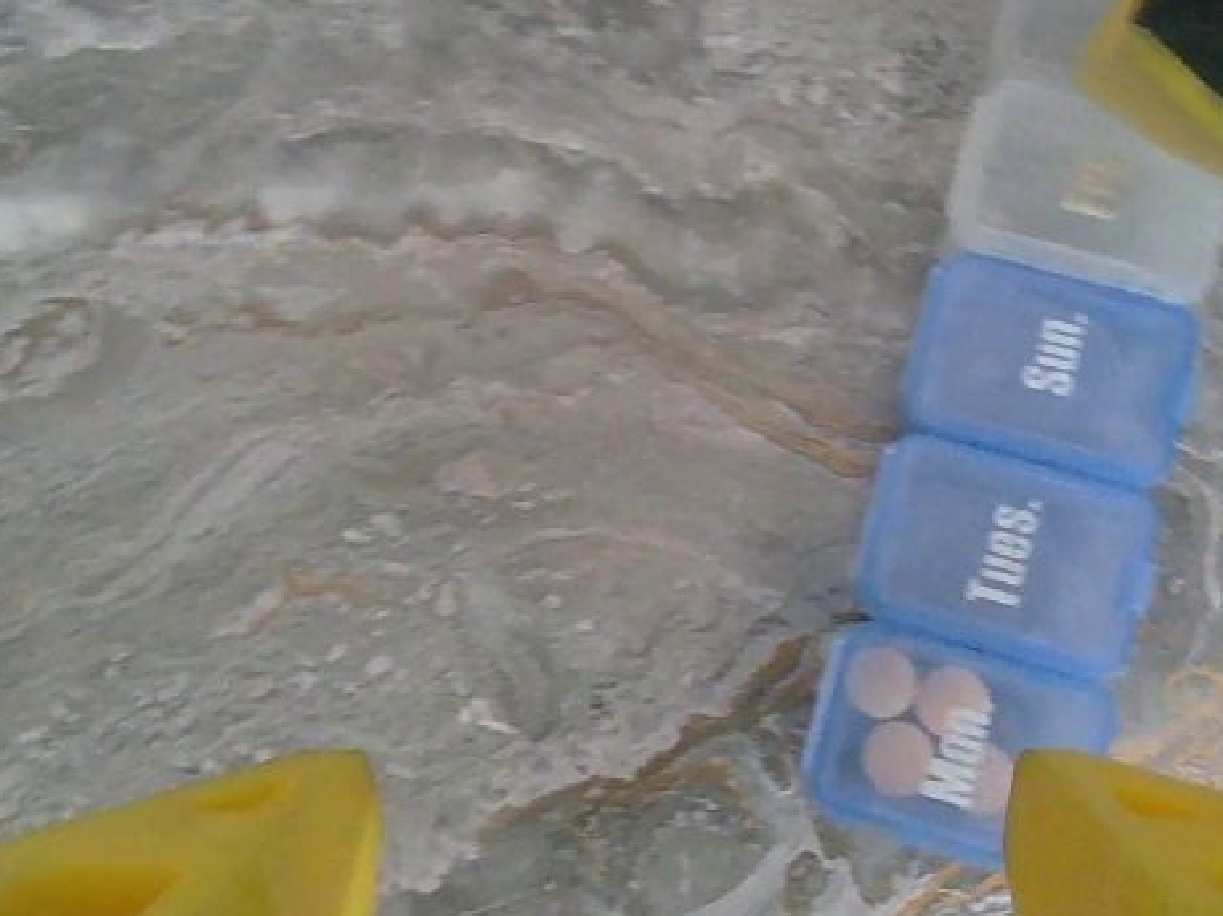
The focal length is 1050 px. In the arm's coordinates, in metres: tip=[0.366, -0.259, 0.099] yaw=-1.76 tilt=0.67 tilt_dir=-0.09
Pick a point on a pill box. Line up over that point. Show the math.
Pill box: pixel (1022, 550)
Spot straight below the gripper: (731, 741)
Gap right in the image ≈ 0.042 m
Gap up in the image ≈ 0.028 m
Image right, in the arm's axes = (cos(yaw), sin(yaw)) = (cos(-1.76), sin(-1.76)) = (-0.188, -0.982)
Image up, in the arm's axes = (-sin(yaw), cos(yaw)) = (0.982, -0.188)
Move = gap right × image right + gap up × image up = 0.042 × (-0.188, -0.982) + 0.028 × (0.982, -0.188) = (0.020, -0.047) m
New position = tip + move = (0.366, -0.259) + (0.020, -0.047) = (0.386, -0.306) m
Distance to move = √(0.020² + (-0.047)²) = 0.051 m
Lined up already (within 0.02 m)? 0.051 ≥ 0.02, so no
